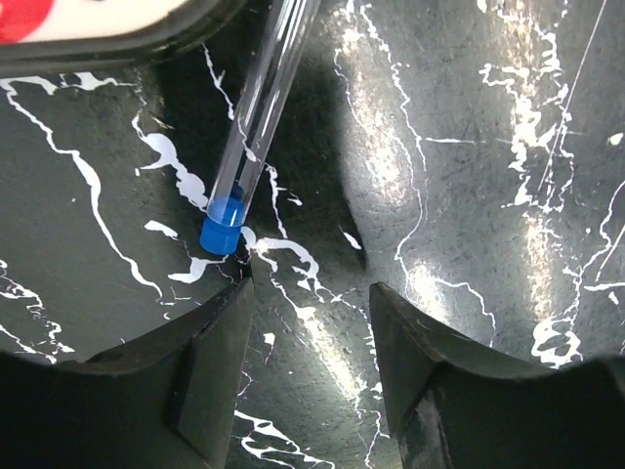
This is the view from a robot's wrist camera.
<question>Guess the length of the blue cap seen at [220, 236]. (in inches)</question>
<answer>0.8 in.</answer>
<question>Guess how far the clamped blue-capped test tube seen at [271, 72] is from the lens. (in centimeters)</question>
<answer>11.1 cm.</answer>
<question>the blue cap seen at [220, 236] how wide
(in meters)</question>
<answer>0.013 m.</answer>
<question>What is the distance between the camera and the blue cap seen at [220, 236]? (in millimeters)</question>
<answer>128 mm.</answer>
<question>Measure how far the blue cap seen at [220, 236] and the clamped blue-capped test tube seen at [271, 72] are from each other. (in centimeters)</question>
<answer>5.4 cm.</answer>
